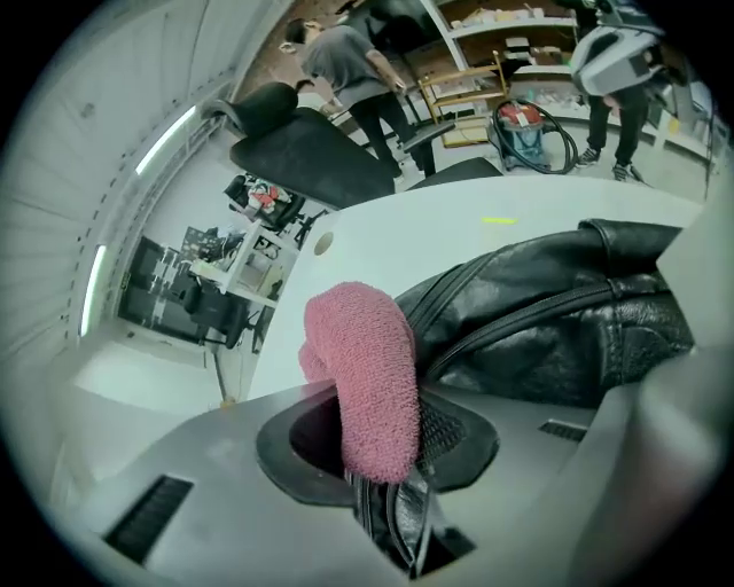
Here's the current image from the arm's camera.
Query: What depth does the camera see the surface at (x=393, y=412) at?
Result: 0.061 m
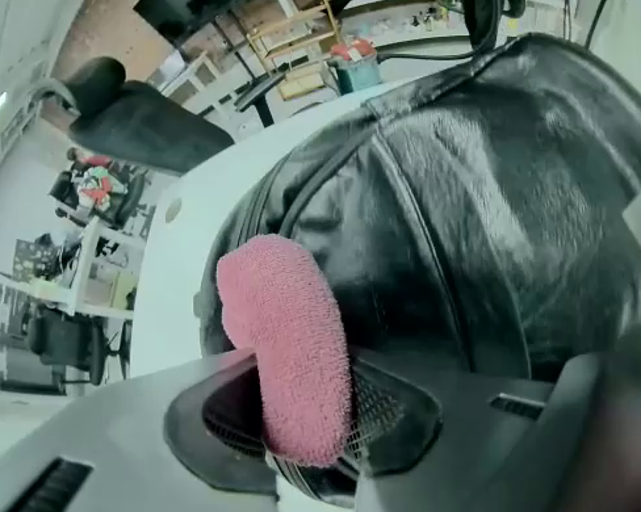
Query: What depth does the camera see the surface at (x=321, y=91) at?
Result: 1.457 m
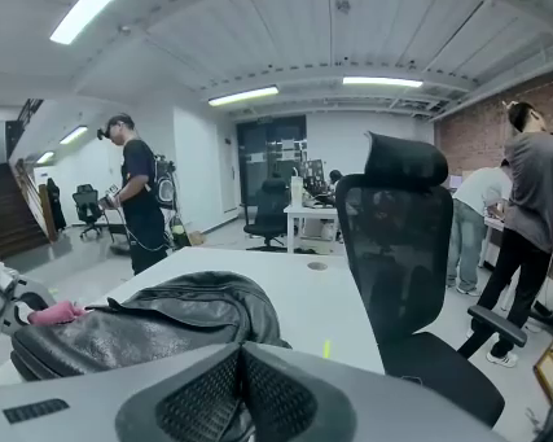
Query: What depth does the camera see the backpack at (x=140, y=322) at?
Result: 0.169 m
